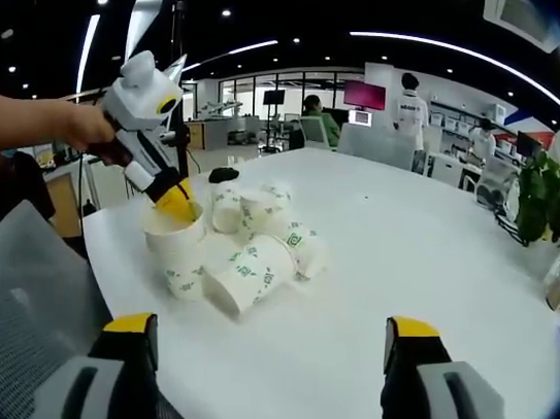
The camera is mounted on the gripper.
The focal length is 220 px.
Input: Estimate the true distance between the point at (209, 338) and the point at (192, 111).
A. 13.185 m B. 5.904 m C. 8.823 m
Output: B.
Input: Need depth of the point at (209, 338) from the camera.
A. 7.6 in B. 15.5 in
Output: A.
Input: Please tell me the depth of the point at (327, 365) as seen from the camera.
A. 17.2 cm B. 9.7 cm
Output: A.
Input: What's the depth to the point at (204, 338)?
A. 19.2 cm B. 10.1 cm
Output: A.
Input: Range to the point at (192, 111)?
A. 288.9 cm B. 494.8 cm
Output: B.
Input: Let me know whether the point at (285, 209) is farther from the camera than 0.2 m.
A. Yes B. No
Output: A.
